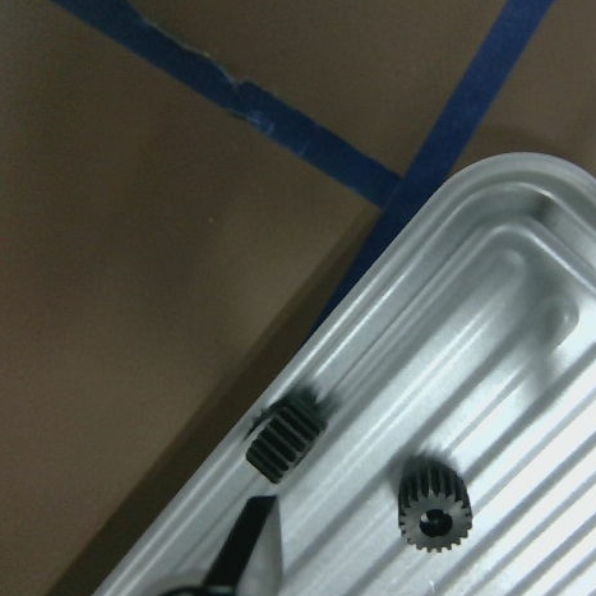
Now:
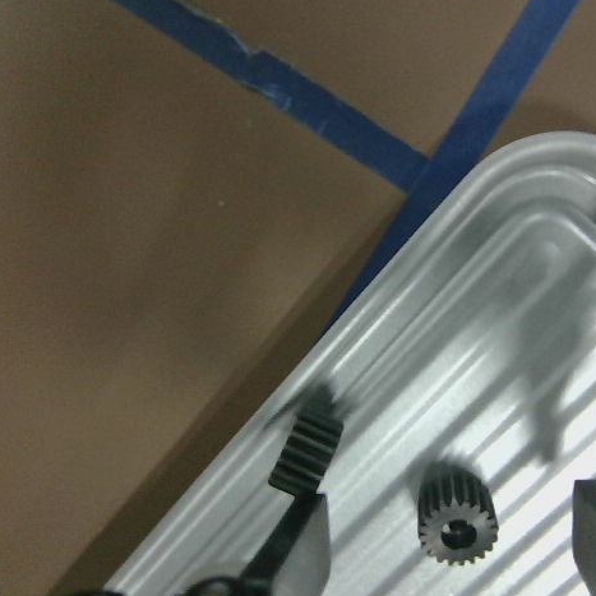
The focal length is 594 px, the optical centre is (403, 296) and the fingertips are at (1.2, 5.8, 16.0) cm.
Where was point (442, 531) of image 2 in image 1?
[420, 520]
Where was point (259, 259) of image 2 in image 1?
[246, 270]
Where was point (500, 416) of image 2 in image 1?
[473, 413]
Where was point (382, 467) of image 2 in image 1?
[364, 462]
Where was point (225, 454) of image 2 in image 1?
[216, 454]
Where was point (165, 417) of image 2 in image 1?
[158, 421]
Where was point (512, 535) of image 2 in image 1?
[487, 522]
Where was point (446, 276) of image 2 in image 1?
[420, 283]
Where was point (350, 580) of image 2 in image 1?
[336, 570]
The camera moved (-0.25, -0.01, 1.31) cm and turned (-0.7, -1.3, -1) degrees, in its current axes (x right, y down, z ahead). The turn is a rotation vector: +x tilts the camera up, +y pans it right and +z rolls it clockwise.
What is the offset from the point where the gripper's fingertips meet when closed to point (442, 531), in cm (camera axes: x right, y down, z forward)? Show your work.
Same point in image 1: (420, 520)
Lens distortion: small
With the camera's turn undone = (420, 520) rotated by (0.7, 1.3, 1) degrees = (430, 512)
Shift in y = 512 - 531 = -19 px
Pixels from centre = 512 - 296 = 216 px
Depth = (focal length × move down - pixels from centre × move ahead) / shift = (594 × (-0.01) - 216 × 1.31) / (-19) = (-5.94 - 282.96) / (-19) = -288.9 / (-19) = 15.2 cm
Right of the camera = (x - centre x) × depth / focal length = (442 - 403) × 15.2 / 594 = 1.0 cm
Down from the camera = (y - centre y) × depth / focal length = (531 - 296) × 15.2 / 594 = 6.0 cm
From the fingertips = (right, down, depth) - fingertips = (1.0, 6.0, 15.2) - (1.2, 5.8, 16.0) = (-0.2, 0.2, -0.8) cm
Between the fingers? yes
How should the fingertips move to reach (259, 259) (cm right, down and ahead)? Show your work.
Same point in image 1: (246, 270)
Lens distortion: small
With the camera's turn undone = (246, 270) rotated by (0.7, 1.3, 1) degrees = (261, 260)
Shift in x = 261 - 259 = 2 px, too small to triangulate
Depth ≈ 15.3 cm
Right of the camera = (x - centre x) × depth / focal length = (259 - 403) × 15.3 / 594 = -3.7 cm
Down from the camera = (y - centre y) × depth / focal length = (259 - 296) × 15.3 / 594 = -1.0 cm
From the fingertips = (right, down, depth) - fingertips = (-3.7, -1.0, 15.3) - (1.2, 5.8, 16.0) = (-4.9, -6.8, -0.7) cm
Between the fingers? no
